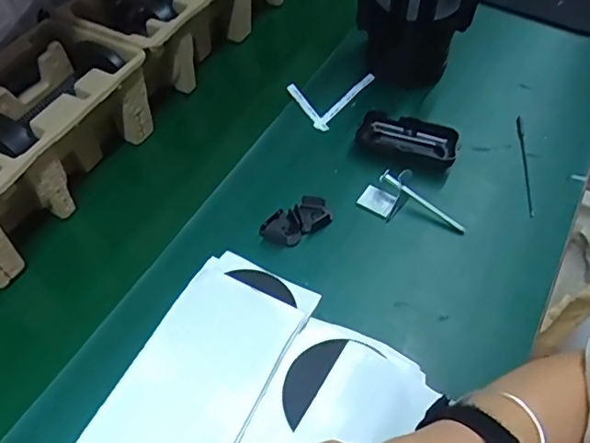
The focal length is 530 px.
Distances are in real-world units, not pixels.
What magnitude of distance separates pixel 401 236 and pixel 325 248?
79mm

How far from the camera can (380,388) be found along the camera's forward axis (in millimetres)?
421

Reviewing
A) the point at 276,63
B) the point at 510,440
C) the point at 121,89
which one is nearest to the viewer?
the point at 510,440

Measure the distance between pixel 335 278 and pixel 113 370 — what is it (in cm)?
23.1

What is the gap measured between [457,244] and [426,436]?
267mm

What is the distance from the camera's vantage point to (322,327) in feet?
1.520

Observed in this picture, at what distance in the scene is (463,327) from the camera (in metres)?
0.481

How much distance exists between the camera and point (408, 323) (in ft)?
1.611

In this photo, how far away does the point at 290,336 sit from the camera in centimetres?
45.4

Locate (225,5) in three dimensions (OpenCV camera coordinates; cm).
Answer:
(-9.2, -28.6, 70.2)

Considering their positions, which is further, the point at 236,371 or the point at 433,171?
the point at 433,171

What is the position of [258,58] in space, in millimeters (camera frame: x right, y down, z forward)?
(-54, -240, 782)

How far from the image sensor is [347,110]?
652mm

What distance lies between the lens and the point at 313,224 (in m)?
0.538

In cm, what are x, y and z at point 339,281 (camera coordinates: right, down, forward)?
(4.3, 5.9, 51.6)

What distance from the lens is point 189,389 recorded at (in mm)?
428

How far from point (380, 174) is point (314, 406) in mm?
254

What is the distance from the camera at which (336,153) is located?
0.602 meters

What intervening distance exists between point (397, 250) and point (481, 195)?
114 mm

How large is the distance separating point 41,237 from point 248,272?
0.243 metres

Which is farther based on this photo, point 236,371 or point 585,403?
point 236,371

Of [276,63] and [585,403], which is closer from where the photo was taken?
[585,403]

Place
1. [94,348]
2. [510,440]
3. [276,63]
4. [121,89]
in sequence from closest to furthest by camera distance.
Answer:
[510,440] → [94,348] → [121,89] → [276,63]
